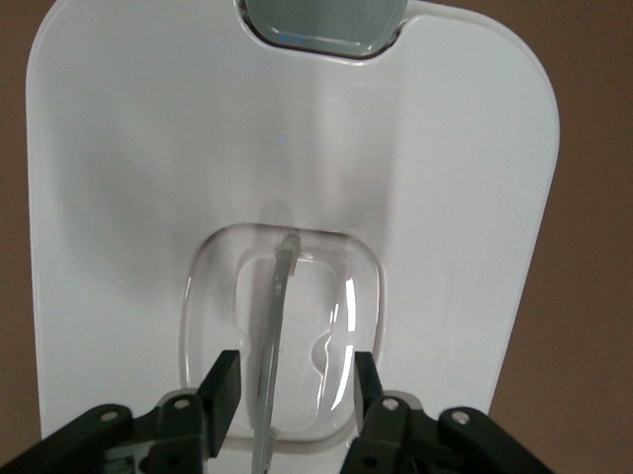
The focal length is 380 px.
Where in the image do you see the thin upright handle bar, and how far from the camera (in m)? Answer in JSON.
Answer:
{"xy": [278, 295], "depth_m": 0.185}

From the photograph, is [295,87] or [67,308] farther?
[67,308]

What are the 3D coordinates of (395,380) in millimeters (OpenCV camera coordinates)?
(39, 72, 197)

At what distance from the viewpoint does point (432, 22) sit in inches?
5.96

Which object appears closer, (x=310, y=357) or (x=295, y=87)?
(x=295, y=87)

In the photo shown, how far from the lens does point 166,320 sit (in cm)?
18.0

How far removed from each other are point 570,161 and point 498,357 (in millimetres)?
206

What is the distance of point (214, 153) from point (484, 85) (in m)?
0.117

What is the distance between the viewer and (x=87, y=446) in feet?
0.316

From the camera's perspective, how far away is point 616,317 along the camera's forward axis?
359 mm

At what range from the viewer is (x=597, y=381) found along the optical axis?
14.95 inches

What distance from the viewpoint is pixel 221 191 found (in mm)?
165

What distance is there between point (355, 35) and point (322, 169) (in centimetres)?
5.4

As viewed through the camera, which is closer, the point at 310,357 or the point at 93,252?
the point at 93,252

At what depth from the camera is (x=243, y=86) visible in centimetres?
15.4

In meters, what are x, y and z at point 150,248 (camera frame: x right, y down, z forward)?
(-0.075, 0.003, 0.170)

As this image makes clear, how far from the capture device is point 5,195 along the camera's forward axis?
202 millimetres

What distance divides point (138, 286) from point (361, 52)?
0.140 metres
